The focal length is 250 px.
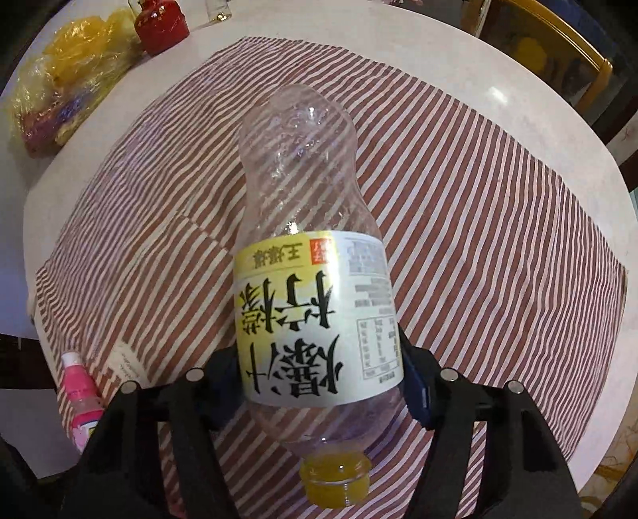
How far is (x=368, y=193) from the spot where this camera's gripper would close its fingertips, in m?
0.09

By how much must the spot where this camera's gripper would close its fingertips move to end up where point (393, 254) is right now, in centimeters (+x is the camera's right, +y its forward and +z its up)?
(3.9, 0.9, 4.2)

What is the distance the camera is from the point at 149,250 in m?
0.14

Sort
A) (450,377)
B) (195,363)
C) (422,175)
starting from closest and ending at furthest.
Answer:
(450,377) → (195,363) → (422,175)

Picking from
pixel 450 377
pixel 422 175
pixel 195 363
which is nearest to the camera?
pixel 450 377

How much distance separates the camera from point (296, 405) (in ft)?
0.23

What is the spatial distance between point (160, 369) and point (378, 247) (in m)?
0.15

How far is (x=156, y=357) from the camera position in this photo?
0.13 metres

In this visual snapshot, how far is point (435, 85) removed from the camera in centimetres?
18.1

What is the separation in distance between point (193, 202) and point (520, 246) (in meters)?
0.24

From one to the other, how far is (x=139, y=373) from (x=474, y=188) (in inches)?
10.83

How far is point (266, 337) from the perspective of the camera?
75 millimetres

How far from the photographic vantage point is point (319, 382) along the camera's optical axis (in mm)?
69

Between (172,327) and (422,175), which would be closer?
(172,327)

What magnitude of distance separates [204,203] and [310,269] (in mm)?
116

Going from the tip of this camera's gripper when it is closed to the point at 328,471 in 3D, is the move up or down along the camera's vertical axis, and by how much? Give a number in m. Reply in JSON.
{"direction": "down", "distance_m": 0.037}

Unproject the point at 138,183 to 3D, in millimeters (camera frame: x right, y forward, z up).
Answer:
(-165, 162, 72)

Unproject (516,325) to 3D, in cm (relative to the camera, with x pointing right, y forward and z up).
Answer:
(13.0, 12.3, -4.1)

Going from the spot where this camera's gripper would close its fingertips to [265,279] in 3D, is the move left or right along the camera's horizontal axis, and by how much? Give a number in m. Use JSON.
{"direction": "left", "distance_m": 0.020}

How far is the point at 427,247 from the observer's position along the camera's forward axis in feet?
0.45

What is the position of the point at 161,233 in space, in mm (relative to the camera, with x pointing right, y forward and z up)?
(-117, 147, 22)

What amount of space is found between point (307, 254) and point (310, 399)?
0.152ft

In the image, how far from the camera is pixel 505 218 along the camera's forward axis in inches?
5.58

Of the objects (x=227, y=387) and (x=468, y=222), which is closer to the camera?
(x=227, y=387)

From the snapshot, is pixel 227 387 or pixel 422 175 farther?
pixel 422 175

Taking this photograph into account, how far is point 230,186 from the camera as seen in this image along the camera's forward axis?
0.15 metres

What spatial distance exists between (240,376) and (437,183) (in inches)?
6.40
